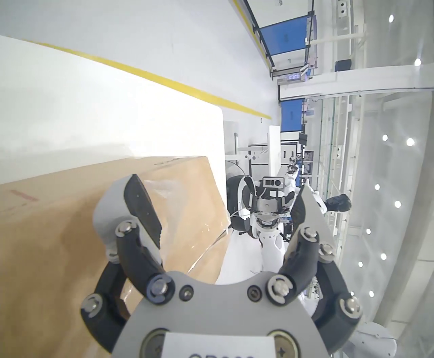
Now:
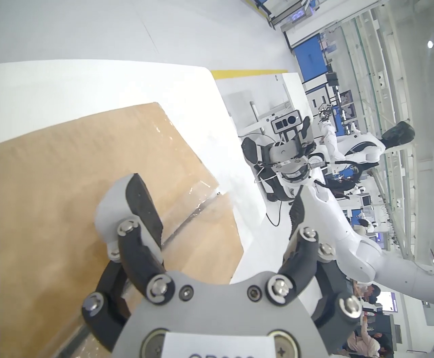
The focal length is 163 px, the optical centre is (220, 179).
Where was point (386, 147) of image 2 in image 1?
[327, 210]
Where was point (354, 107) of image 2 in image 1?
[312, 166]
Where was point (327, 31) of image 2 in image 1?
[311, 99]
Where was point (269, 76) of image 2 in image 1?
[256, 117]
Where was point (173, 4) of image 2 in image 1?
[200, 25]
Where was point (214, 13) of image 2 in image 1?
[230, 47]
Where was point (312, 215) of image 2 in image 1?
on the gripper
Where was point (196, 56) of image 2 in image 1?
[204, 77]
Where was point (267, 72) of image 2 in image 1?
[254, 113]
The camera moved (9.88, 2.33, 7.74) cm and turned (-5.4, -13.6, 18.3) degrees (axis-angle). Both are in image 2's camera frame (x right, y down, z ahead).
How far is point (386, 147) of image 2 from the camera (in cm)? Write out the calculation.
Same point in image 1: (327, 210)
Lens distortion: too large to triangulate
Estimated depth ≈ 141.7 cm
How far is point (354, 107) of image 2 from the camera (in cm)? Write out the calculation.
Same point in image 1: (312, 166)
Lens distortion: too large to triangulate
Estimated depth ≈ 512.8 cm
